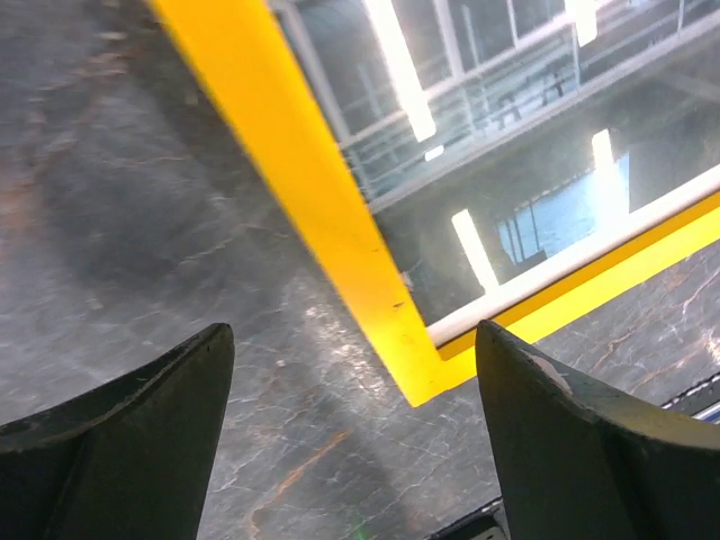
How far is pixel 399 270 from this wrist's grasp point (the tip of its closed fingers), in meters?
0.04

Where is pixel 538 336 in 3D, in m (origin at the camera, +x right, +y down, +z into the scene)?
(0.081, 0.031, 0.222)

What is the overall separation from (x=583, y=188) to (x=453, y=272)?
59mm

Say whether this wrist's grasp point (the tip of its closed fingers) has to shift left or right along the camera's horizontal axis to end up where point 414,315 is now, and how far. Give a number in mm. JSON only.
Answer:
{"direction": "right", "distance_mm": 23}

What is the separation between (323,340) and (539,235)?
0.10 meters

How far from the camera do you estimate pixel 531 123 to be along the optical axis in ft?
0.53

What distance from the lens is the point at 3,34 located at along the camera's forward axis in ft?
0.34

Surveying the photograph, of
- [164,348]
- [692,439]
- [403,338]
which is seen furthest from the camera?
[403,338]

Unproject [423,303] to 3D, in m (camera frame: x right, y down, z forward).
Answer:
(0.026, 0.014, 0.198)

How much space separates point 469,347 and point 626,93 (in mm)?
113

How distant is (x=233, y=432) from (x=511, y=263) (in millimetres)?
138

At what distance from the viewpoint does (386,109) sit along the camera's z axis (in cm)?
14.3

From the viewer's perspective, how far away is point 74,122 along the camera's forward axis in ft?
0.39

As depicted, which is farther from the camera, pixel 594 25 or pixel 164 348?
pixel 164 348

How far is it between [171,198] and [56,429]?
0.08 metres

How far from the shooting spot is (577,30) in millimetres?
148

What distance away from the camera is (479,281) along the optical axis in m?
0.20

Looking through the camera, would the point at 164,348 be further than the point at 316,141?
Yes

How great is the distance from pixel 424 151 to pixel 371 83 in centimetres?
2.9

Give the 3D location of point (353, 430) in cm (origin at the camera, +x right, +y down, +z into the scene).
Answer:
(-0.3, 7.8, 23.7)

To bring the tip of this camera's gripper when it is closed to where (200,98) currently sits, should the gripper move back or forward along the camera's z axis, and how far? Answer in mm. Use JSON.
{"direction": "back", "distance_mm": 23}

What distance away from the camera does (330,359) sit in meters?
0.20

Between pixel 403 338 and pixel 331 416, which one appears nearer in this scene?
pixel 403 338

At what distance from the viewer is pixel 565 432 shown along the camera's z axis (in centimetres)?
8.4

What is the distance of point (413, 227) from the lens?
173 mm

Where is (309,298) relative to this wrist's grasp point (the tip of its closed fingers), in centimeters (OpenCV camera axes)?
(-1.6, -0.9, 2.9)

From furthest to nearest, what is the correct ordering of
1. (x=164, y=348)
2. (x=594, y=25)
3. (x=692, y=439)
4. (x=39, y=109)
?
1. (x=164, y=348)
2. (x=594, y=25)
3. (x=39, y=109)
4. (x=692, y=439)
